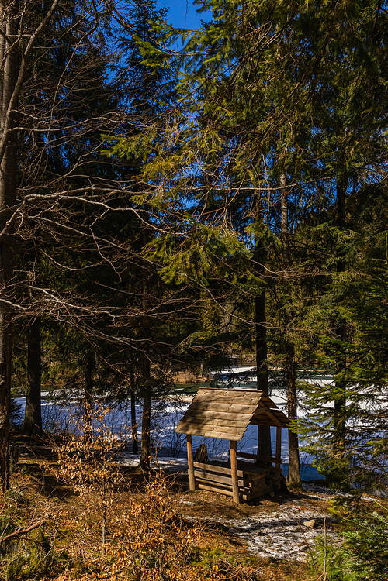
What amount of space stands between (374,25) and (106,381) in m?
9.46

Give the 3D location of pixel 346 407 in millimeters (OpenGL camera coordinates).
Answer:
(1604, -1237, -4125)

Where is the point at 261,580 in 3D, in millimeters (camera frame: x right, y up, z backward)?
(832, -3601, -4859)

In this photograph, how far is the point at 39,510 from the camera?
5297mm

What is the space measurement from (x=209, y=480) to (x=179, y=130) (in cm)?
823

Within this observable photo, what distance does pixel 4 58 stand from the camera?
6.51 m

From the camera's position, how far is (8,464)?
7094 mm

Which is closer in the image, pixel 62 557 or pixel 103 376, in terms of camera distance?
pixel 62 557

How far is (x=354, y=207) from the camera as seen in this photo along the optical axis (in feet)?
40.7

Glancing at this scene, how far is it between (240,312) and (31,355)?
6974 millimetres

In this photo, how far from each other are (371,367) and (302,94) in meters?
3.47

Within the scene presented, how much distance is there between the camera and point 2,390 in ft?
21.0

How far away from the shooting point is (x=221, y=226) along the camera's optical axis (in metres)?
5.27

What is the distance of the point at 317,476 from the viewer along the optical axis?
13383mm

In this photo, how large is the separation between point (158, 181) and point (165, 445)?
12.3m

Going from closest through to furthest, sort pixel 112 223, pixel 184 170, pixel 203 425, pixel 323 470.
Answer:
pixel 323 470 < pixel 184 170 < pixel 203 425 < pixel 112 223

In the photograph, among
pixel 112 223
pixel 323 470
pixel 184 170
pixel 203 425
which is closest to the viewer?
pixel 323 470

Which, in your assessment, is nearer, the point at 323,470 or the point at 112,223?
the point at 323,470

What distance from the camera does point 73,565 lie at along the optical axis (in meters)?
4.50

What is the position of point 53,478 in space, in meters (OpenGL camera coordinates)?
(-3.09, -4.13, -8.60)

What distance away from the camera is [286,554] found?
20.1 feet

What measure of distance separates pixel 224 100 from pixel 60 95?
5.22 m

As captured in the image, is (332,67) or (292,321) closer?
(332,67)
